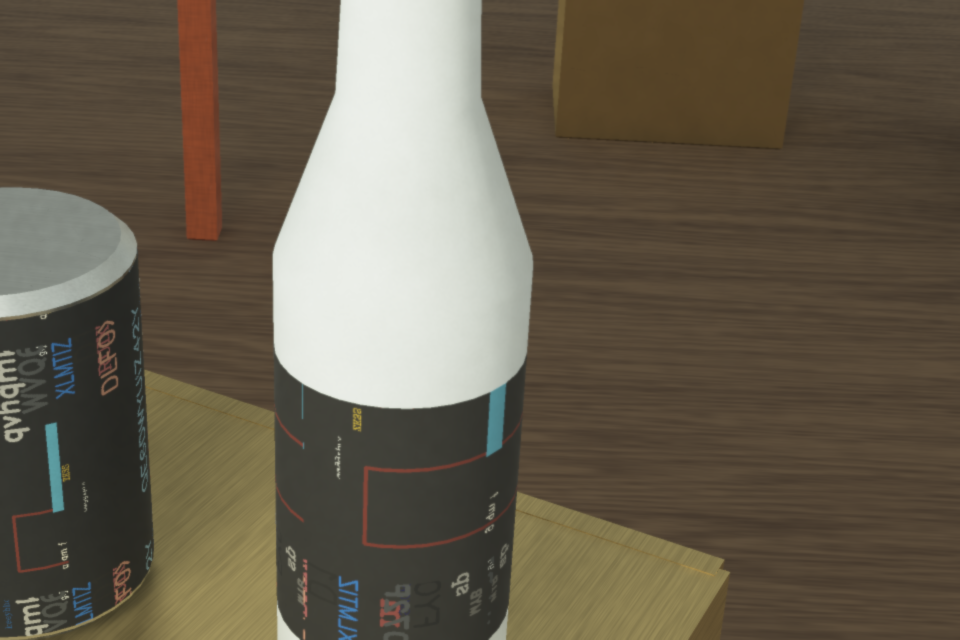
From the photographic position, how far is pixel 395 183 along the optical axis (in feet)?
1.16

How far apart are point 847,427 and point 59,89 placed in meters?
1.68

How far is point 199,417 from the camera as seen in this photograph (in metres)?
0.57

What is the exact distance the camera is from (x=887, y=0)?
3867mm

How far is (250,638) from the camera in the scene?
473mm

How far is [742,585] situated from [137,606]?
1.48m

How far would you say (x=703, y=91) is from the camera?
298.3 cm

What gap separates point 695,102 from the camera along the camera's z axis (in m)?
2.99

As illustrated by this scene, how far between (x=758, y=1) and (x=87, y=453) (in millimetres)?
2595

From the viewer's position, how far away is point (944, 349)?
7.889 ft

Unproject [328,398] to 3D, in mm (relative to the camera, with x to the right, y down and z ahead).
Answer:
(-34, 18, 372)

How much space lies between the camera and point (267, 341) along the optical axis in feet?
7.64

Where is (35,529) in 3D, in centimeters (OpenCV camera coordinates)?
(-11.9, 5.6, 44.6)

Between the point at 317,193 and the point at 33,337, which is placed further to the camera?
the point at 33,337

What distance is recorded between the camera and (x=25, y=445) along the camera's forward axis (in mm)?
433

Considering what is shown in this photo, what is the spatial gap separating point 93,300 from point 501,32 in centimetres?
316.8

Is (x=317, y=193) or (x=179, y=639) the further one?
(x=179, y=639)

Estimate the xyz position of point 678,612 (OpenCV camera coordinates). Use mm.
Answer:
(59, 87, 493)

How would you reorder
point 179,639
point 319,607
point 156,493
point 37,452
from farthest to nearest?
point 156,493 > point 179,639 > point 37,452 > point 319,607

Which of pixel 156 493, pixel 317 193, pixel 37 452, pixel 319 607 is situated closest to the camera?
pixel 317 193

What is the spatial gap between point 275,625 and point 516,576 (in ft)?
0.25

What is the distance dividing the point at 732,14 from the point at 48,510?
8.524 ft
